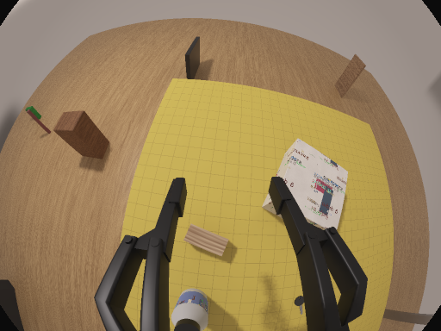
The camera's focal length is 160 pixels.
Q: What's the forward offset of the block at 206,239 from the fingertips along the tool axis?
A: 0.044 metres.
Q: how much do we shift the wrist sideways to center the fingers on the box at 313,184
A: Right: 0.156 metres.
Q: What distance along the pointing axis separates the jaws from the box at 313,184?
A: 0.093 metres.
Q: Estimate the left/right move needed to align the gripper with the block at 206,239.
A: Left: 0.027 metres.
